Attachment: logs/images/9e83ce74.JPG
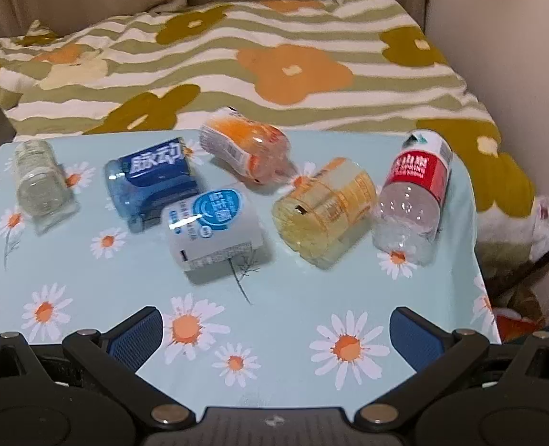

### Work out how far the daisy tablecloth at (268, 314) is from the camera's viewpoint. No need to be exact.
29 centimetres

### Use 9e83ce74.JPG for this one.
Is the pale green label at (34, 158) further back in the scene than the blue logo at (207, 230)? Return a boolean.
true

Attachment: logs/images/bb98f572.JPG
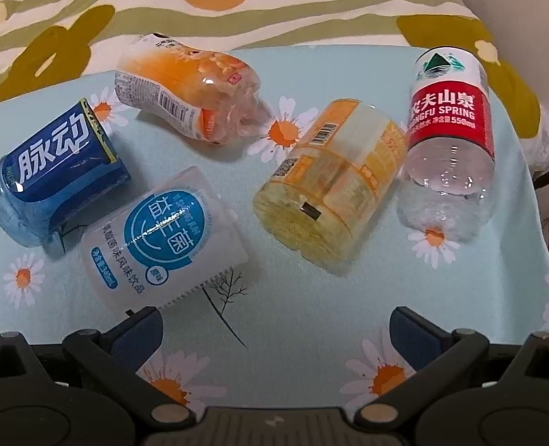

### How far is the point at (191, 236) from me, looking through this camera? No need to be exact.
16 centimetres

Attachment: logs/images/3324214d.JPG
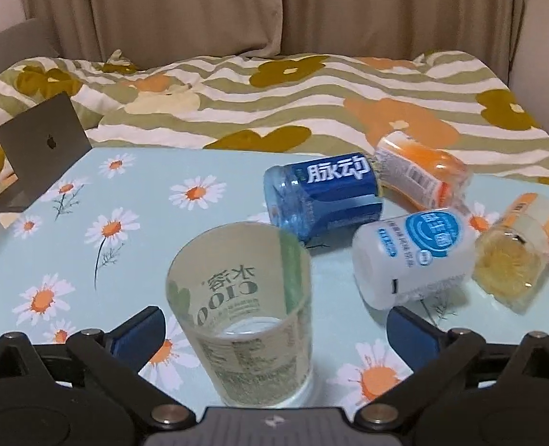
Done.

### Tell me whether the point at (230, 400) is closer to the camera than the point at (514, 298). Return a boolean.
true

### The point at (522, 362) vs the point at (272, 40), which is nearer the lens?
the point at (522, 362)

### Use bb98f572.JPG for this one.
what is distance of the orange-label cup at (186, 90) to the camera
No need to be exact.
19 centimetres

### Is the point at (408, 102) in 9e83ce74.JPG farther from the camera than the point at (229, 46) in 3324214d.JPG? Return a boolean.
false

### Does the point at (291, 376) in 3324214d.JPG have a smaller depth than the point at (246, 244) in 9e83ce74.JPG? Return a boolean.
true

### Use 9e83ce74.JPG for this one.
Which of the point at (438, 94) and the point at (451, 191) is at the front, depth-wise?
the point at (451, 191)

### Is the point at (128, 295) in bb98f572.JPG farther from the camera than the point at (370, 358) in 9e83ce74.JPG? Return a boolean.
false

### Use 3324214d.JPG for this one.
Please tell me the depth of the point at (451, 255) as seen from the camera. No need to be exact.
21 centimetres

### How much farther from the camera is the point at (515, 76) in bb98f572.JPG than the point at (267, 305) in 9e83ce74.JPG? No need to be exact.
8 centimetres

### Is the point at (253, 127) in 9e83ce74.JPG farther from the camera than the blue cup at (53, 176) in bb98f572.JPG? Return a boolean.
true

